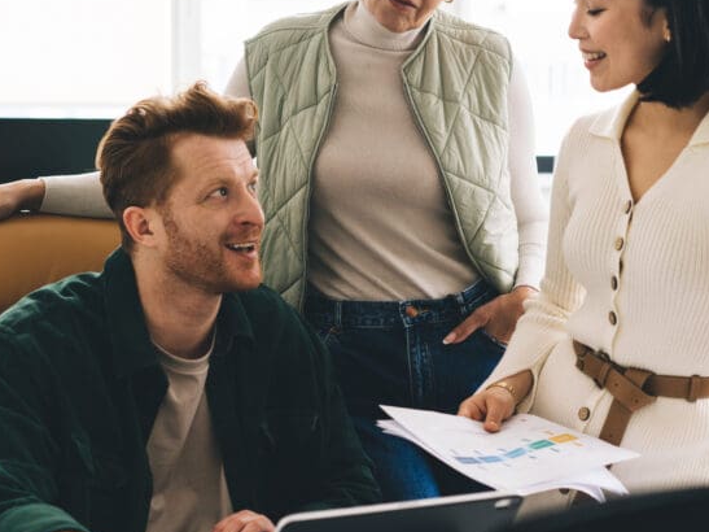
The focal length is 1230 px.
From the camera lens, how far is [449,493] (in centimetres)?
185

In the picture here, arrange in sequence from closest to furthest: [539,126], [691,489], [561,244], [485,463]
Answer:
1. [691,489]
2. [485,463]
3. [561,244]
4. [539,126]

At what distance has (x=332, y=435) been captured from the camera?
1.71 meters

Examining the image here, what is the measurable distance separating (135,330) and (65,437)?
16 cm

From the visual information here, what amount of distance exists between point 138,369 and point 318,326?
1.36 feet

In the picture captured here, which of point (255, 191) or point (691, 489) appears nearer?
point (691, 489)

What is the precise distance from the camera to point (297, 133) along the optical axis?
1.92 metres

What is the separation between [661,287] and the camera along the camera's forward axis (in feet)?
4.92

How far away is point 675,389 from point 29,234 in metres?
0.95

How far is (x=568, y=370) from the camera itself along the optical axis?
1.64 metres

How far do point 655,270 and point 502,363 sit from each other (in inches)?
12.3

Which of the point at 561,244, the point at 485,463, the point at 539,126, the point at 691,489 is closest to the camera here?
the point at 691,489

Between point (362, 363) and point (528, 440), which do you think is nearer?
point (528, 440)

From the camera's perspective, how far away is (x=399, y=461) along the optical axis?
176 cm

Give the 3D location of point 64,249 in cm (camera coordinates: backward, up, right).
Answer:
(-183, 2, -42)

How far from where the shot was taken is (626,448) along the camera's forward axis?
1511 mm

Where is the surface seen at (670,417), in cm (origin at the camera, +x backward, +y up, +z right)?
(-149, -19, 39)

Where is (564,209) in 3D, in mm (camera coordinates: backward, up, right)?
(-1729, 80, 297)

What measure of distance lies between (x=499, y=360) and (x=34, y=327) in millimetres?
725

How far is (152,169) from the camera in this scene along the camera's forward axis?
1703 millimetres

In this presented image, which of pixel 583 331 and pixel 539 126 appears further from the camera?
pixel 539 126

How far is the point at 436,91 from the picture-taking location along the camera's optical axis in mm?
1930

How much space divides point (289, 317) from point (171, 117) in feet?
1.05
